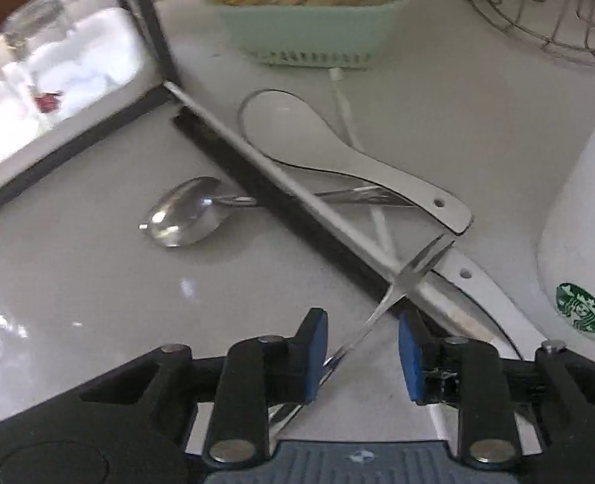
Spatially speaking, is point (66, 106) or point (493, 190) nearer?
point (493, 190)

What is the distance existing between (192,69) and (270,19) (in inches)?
3.75

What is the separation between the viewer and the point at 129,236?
0.24 meters

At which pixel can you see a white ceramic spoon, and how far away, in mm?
[318, 142], 246 mm

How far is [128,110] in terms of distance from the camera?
0.914 ft

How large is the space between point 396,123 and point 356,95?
3.5cm

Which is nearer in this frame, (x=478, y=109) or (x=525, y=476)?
(x=525, y=476)

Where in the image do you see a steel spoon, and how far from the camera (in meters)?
(182,219), 0.239 meters

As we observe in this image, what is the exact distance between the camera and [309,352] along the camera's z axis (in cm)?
10.6

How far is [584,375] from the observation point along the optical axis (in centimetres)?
7.6

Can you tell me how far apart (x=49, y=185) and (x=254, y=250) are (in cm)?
16.3

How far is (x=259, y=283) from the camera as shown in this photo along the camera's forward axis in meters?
0.22

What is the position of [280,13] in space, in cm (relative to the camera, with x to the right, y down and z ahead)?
(-1.4, -13.2, 23.4)

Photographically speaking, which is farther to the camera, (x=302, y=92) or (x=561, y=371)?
(x=302, y=92)

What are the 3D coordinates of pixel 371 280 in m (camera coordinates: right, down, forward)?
(0.034, 0.018, 0.201)

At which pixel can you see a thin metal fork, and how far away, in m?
(412, 275), 0.202 m

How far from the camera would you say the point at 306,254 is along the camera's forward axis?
0.22 metres

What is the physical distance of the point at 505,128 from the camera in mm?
249

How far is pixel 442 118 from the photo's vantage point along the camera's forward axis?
0.26 m

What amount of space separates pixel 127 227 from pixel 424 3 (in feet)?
0.97
